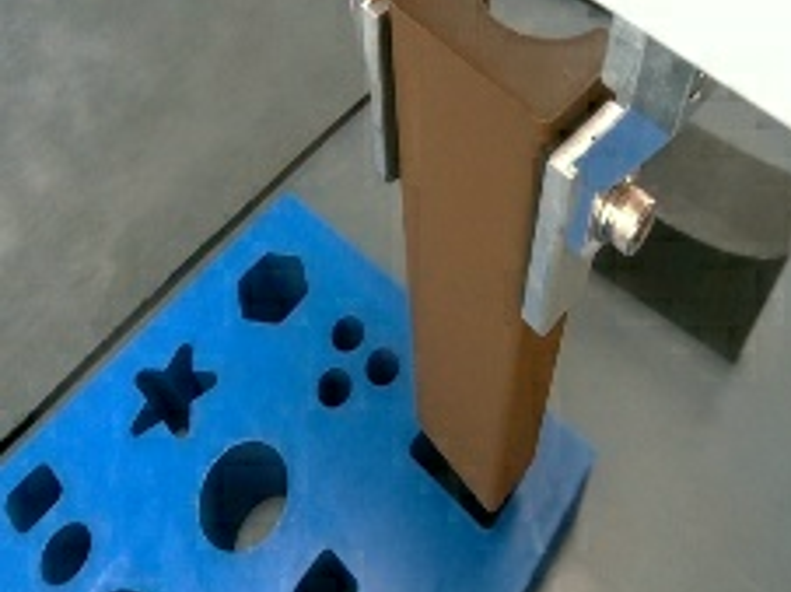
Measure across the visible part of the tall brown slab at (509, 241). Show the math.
Actual size ≈ 14.0 cm
Endpoints: (497, 24), (522, 475)
Apparent size = √((522 - 497)² + (475 - 24)²) = 452 px
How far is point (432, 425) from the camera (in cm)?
23.0
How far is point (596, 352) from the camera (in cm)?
34.9
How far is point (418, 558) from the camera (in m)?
0.243
